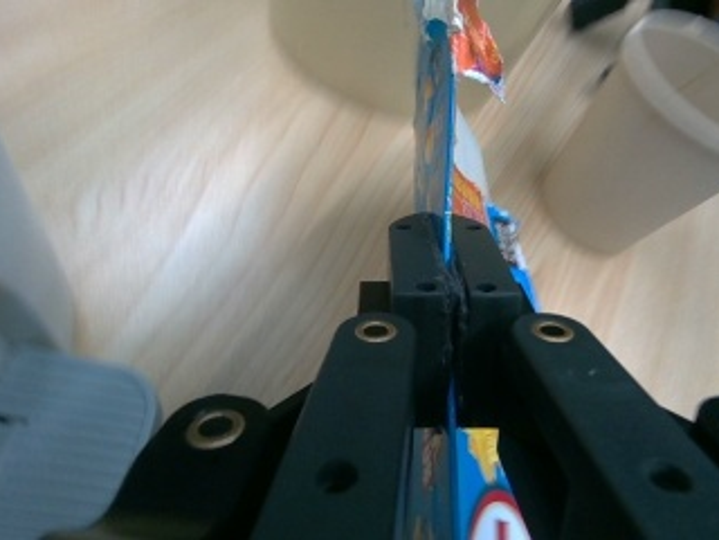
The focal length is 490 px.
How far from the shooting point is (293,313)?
179 millimetres

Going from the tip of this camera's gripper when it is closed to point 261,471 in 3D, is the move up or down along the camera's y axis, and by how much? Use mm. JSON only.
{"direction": "down", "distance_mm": 28}

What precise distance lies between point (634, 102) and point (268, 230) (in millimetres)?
144

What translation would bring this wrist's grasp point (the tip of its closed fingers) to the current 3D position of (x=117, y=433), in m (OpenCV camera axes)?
(-0.072, 0.044, 0.015)

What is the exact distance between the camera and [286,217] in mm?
199

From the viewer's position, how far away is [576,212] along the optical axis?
0.714 ft

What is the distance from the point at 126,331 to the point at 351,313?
0.246 feet

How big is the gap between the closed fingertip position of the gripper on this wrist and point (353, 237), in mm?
96

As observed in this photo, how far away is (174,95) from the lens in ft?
0.71

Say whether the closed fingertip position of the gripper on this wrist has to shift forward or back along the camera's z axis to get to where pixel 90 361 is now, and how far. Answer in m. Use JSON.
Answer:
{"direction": "forward", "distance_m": 0.021}

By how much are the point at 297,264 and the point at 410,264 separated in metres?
0.10

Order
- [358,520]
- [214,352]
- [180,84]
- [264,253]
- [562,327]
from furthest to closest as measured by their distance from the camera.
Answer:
[180,84], [264,253], [214,352], [562,327], [358,520]

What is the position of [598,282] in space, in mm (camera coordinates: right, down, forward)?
(112, 6, 218)

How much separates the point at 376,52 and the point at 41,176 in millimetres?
138

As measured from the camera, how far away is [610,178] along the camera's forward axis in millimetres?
194

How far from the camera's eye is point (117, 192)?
18.8 centimetres

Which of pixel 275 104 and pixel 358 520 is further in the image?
pixel 275 104

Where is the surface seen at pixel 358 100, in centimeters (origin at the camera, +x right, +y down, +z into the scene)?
(0.0, -8.1, 23.5)

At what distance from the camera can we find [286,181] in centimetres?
20.8

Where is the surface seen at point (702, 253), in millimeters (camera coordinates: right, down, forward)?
(182, -9, 244)

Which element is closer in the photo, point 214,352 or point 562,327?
point 562,327

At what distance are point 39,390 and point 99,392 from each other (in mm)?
13

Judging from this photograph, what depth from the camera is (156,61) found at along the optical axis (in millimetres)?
224

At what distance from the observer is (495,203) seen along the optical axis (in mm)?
228

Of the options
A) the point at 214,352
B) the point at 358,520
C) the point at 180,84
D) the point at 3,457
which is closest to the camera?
the point at 358,520

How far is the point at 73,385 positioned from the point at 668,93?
0.659 feet
